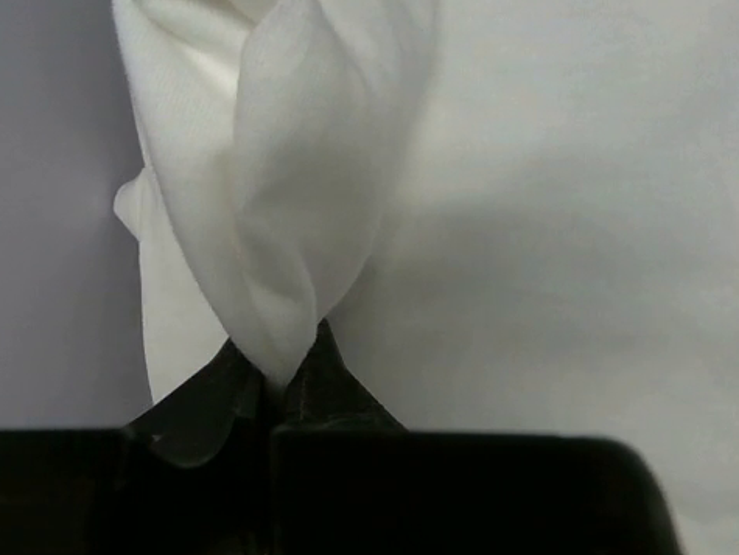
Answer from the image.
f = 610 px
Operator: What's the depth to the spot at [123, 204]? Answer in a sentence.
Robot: Measured from the camera, the spot at [123, 204] is 26.6 centimetres away.
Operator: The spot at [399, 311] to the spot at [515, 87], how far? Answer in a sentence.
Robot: Measured in 3D, the distance from the spot at [399, 311] to the spot at [515, 87] is 8.3 centimetres.
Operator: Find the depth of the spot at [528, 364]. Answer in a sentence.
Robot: The estimated depth of the spot at [528, 364] from the camera is 20.8 centimetres.
